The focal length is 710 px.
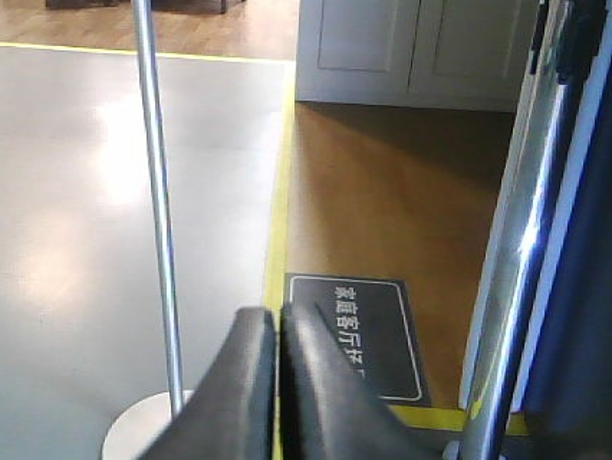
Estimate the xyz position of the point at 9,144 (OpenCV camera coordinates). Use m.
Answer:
(-1.000, -0.287, 2.338)

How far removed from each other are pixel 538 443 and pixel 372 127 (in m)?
1.314

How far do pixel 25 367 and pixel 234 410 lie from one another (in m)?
1.566

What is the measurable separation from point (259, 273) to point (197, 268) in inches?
6.75

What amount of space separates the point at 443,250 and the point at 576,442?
0.673 metres

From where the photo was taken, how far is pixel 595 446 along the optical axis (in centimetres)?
114.6

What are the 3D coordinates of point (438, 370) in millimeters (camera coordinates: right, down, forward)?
(285, 301, 1579)

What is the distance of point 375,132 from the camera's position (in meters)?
2.418

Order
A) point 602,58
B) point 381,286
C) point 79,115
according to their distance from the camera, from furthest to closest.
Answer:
point 79,115 > point 381,286 > point 602,58

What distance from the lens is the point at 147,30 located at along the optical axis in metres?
0.948

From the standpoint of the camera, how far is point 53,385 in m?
1.455

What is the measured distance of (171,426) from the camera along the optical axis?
0.080m

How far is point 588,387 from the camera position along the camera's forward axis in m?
1.161

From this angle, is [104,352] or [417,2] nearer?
[104,352]

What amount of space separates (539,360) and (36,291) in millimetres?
1114

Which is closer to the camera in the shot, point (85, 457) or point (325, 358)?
point (325, 358)

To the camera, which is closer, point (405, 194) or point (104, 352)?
point (104, 352)

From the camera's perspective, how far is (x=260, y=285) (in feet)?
6.190

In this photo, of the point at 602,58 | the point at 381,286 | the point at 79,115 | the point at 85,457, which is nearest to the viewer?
the point at 602,58

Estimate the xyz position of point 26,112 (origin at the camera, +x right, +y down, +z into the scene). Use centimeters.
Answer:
(-103.8, -43.4, 257.1)

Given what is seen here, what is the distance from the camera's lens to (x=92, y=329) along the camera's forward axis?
1.579m

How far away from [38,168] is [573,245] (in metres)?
1.670

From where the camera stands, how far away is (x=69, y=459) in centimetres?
129.3
